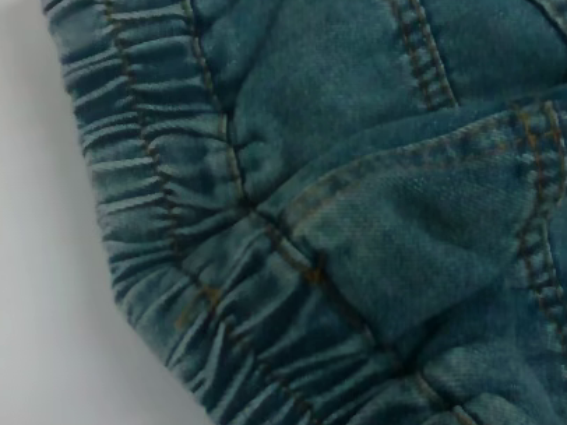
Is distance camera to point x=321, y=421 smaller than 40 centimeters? Yes.
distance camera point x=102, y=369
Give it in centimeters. 22.8 centimeters.
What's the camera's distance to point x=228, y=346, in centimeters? 21.0 centimeters.
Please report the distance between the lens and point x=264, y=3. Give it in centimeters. 24.2 centimeters.
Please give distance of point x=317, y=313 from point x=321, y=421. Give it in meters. 0.026 meters.
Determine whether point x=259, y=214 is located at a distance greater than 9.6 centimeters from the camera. Yes.
